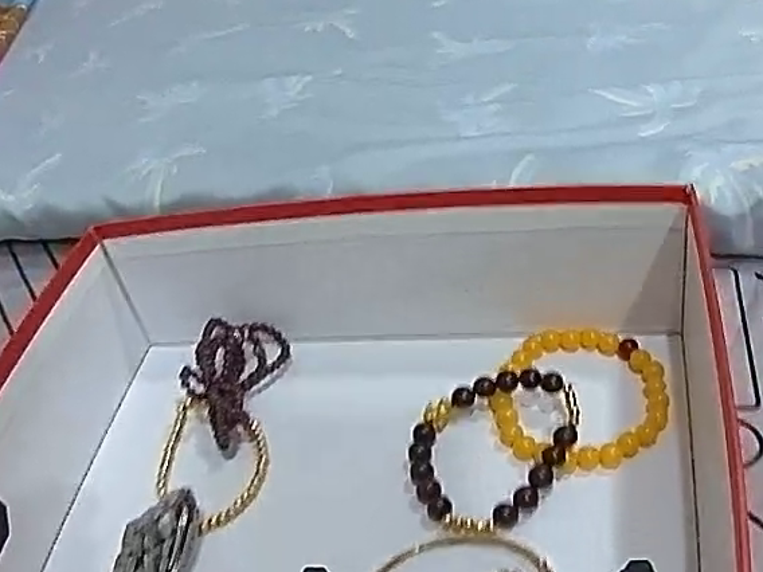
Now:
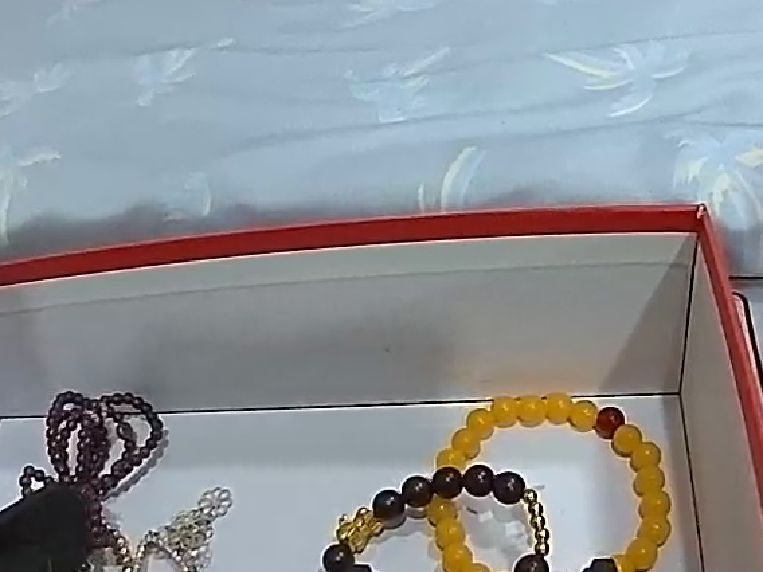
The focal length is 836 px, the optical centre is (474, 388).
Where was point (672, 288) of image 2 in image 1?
[670, 249]
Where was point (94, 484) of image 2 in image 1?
[236, 385]
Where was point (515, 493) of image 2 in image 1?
[556, 387]
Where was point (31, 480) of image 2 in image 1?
[189, 378]
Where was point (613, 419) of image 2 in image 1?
[629, 346]
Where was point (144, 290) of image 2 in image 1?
[289, 238]
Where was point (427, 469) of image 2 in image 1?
[493, 372]
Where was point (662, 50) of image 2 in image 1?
[682, 87]
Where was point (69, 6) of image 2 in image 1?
[193, 36]
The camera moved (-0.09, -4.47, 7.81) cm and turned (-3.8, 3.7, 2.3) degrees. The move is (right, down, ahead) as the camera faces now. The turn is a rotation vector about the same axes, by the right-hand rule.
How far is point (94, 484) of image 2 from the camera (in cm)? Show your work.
In image 1: (236, 385)
Lens distortion: too large to triangulate
Estimated depth ~ 22.0 cm
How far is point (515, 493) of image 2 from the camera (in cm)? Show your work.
In image 1: (556, 387)
Lens distortion: small
With the camera's turn undone = (556, 387) rotated by (3.8, -3.7, -2.3) degrees = (501, 329)
Disparity in y = 329 - 493 = -164 px
Pixels from centre = 329 - 388 = -59 px
Depth = (focal length * move down - pixels from centre * move ahead) / disparity = (836 * (-4.47) - (-59) * 7.81) / (-164) = (-3736.92 - (-460.79)) / (-164) = -3276.13 / (-164) = 20.0 cm
